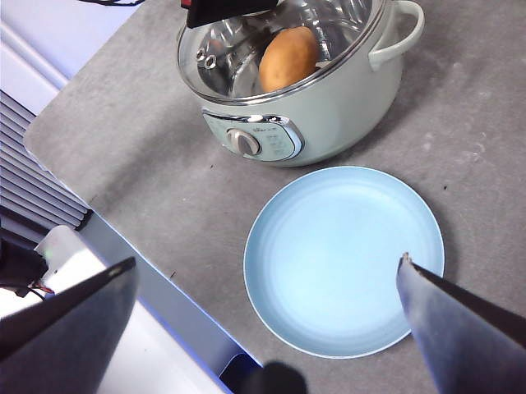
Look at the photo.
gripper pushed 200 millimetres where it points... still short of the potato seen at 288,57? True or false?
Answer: True.
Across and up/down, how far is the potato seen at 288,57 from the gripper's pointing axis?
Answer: Right: 0.9 inches; up: 2.6 inches.
